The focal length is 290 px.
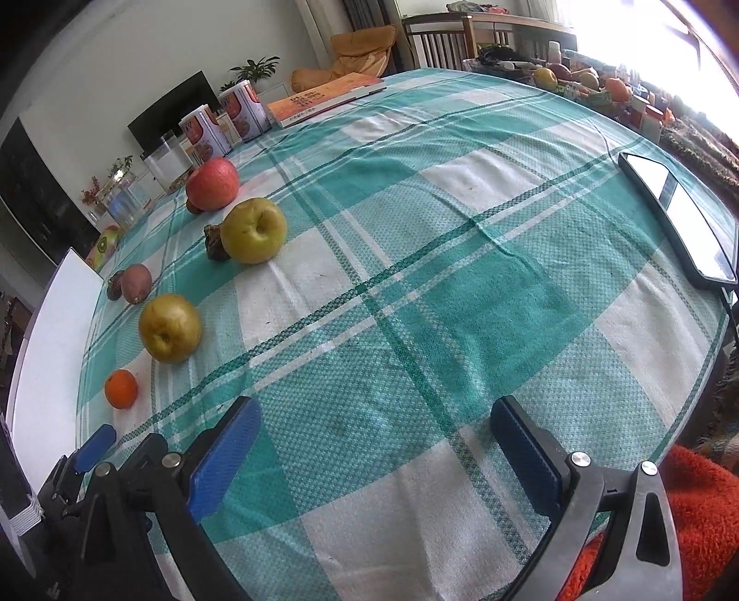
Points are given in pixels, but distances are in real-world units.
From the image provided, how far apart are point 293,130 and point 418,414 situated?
17.81 inches

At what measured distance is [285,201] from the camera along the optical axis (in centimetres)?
24.4

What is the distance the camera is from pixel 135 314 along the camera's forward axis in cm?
23.1

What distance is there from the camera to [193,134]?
35.7cm

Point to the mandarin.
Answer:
(121, 388)

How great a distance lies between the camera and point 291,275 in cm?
18.6

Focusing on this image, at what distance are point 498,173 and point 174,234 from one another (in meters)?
0.38

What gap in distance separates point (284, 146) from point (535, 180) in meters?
0.33

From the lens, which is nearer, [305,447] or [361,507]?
[361,507]

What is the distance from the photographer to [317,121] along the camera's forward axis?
0.37 meters

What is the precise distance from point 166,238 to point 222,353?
26.7 centimetres

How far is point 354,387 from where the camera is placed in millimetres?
133

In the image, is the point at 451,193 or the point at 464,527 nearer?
the point at 464,527

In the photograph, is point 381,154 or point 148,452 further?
point 381,154

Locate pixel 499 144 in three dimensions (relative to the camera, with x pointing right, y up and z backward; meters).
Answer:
(0.120, 0.166, -0.217)

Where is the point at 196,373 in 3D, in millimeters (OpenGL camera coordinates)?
(-119, -37, -163)

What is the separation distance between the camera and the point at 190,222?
0.983 ft

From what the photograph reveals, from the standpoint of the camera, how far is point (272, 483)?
0.380 feet
